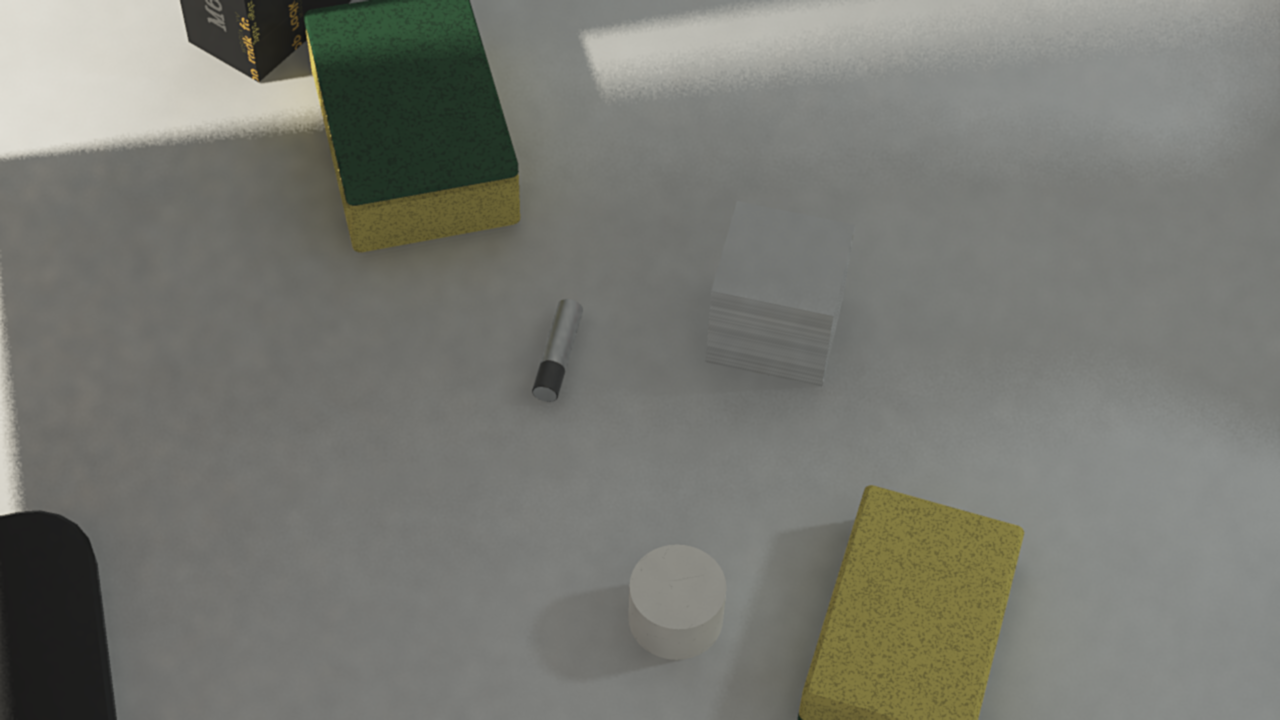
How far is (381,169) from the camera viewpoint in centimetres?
84.6

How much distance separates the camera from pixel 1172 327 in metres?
0.85

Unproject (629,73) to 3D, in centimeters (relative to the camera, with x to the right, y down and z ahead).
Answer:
(-0.5, -12.6, 93.0)

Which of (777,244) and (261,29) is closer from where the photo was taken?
(777,244)

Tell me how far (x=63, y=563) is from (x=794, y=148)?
0.35 metres

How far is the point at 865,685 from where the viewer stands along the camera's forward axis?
72.9 cm

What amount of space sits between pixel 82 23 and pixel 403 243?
0.20m

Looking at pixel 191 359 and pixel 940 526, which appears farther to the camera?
pixel 191 359

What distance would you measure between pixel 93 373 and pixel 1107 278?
410mm

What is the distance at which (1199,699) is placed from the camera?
29.81 inches

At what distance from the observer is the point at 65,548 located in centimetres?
77.1

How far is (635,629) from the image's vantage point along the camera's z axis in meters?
0.76

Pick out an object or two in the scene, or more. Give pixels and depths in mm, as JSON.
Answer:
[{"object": "sponge", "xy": [412, 121], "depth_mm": 862}]

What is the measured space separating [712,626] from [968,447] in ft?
0.44

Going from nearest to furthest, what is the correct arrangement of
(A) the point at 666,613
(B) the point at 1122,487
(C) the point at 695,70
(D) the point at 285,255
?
(A) the point at 666,613 < (B) the point at 1122,487 < (D) the point at 285,255 < (C) the point at 695,70

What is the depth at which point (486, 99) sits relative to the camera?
0.87m

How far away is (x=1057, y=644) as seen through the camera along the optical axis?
769mm

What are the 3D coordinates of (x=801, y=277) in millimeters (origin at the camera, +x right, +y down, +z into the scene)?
(62, -31, 807)
